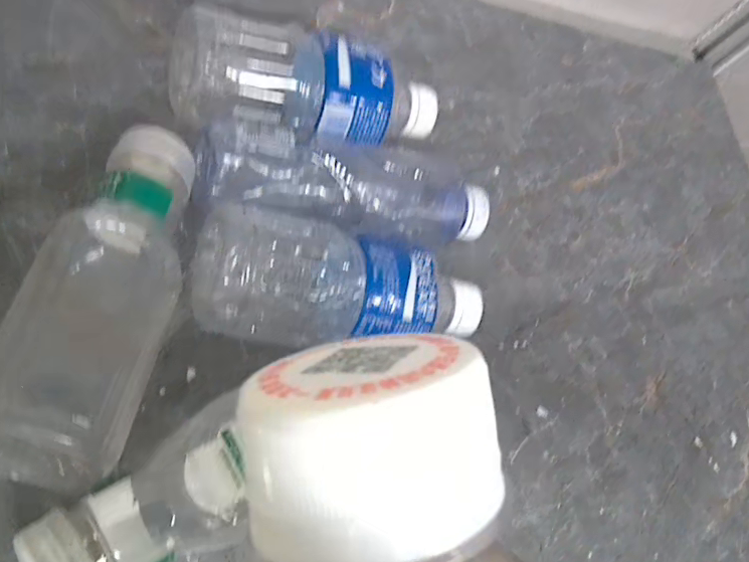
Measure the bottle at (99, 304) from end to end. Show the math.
True size ≈ 16.6 cm
Edges: (17, 479), (179, 137)
Size in the image = √((179 − 17)² + (479 − 137)²) = 378 px
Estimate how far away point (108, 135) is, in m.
0.367
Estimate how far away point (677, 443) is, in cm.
52.7
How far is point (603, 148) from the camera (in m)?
0.608
